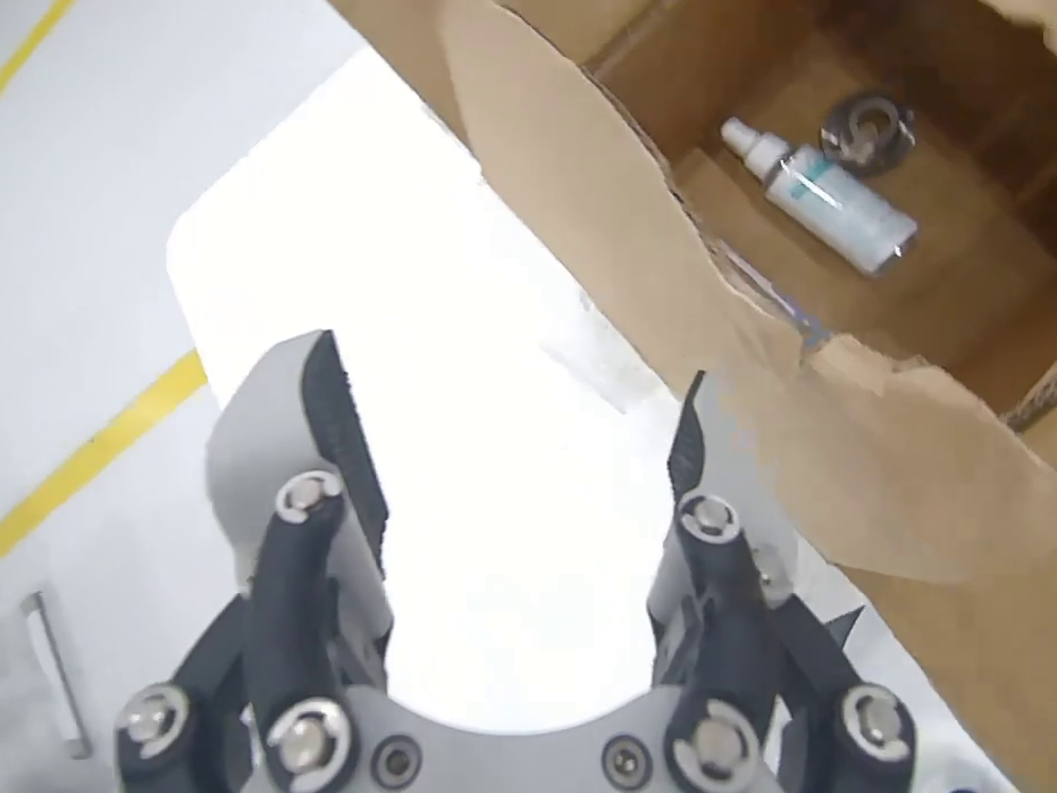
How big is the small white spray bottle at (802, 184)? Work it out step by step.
True size ≈ 14.0 cm
Edges: (722, 126), (899, 255)
Apparent size = √((899 - 722)² + (255 - 126)²) = 219 px
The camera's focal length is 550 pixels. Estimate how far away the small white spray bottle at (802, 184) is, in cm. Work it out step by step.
Depth = focal length × true size / apparent size = 550 × 14.0 / 219 = 35.2 cm
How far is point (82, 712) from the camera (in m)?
1.399
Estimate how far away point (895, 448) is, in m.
0.131
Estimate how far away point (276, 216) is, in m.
0.513
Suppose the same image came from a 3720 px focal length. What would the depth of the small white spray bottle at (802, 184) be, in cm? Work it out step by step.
Depth = focal length × true size / apparent size = 3720 × 14.0 / 219 = 237.8 cm
